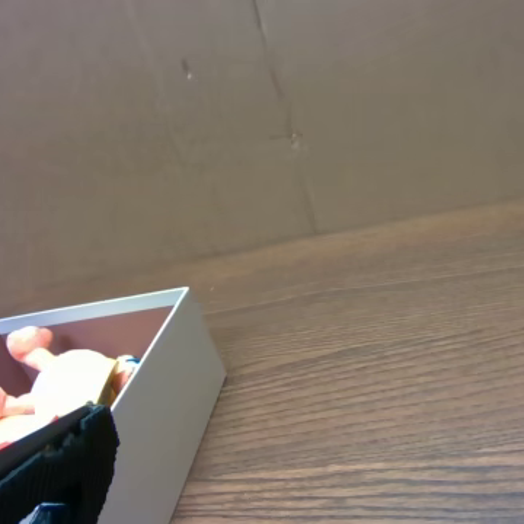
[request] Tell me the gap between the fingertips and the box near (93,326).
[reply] 0.369 m.
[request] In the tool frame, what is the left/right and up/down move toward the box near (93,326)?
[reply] 0.206 m left, then 0.147 m down.
